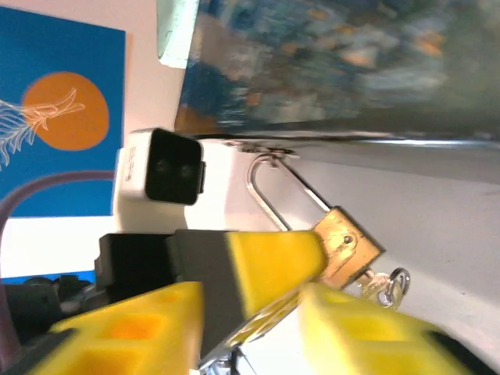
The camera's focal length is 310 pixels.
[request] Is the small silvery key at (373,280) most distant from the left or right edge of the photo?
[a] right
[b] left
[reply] [b] left
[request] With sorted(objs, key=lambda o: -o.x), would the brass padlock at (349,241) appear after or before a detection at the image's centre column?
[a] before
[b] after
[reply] [a] before
